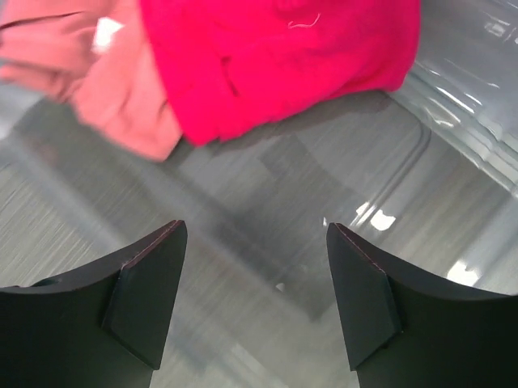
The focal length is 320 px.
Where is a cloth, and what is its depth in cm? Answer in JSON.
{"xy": [244, 64], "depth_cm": 25.4}
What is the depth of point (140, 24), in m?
0.275
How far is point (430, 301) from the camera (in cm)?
6.1
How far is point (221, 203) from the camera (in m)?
0.305
